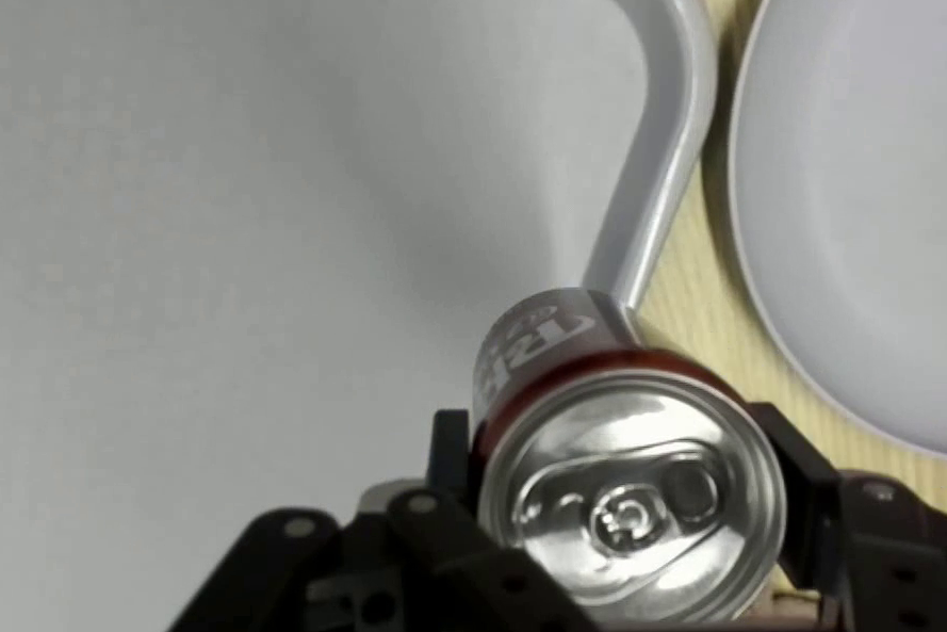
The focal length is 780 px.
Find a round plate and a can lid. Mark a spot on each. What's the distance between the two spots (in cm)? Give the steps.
Round plate: at (935, 128), depth ≈ 28.3 cm
Can lid: at (632, 477), depth ≈ 14.0 cm
Difference in the image plane ≈ 17.7 cm
Depth difference = 28.3 − 14.0 = 14.3 cm
Straight-line distance = √(difference in the image plane² + depth difference²) = √(17.7² + 14.3²) = 22.8 cm
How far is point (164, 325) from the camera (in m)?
0.30
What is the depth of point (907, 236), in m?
0.30
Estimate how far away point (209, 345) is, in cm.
30.5
